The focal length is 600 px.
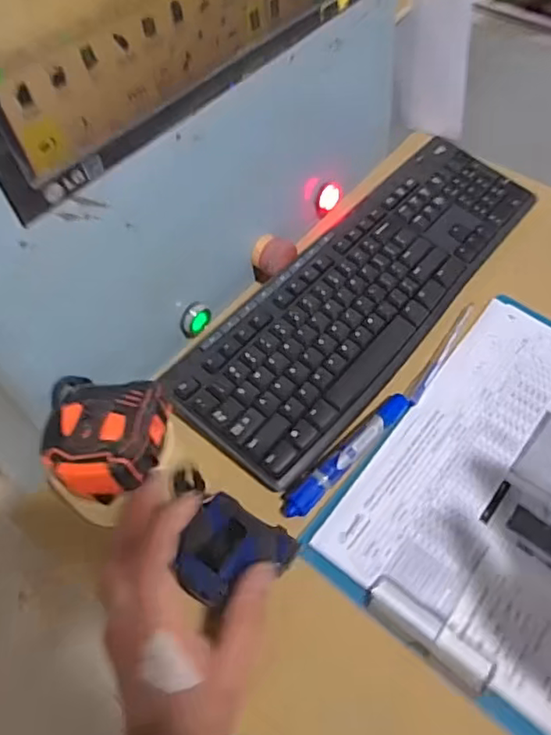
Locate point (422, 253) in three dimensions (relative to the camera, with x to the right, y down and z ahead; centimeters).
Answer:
(15.3, -11.9, 58.4)

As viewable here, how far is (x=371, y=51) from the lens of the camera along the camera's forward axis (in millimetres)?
564

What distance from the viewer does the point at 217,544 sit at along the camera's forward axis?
1.419ft

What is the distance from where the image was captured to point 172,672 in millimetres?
374

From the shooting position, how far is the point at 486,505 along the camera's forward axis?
467 millimetres

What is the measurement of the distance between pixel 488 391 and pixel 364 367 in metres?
0.113

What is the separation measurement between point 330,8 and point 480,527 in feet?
1.448

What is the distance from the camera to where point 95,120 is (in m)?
0.372

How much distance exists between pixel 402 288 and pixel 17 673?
1609 mm

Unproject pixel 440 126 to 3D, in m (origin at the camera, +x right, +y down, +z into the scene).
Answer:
(0.212, -0.306, 0.707)

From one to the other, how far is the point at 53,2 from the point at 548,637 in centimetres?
49.5

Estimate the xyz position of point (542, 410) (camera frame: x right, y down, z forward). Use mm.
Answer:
(238, 35, 508)

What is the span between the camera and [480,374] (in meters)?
0.531

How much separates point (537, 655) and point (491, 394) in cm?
20.4

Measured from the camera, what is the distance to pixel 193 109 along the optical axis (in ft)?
1.397

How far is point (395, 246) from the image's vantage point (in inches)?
23.08

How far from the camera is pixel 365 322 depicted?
0.545 meters
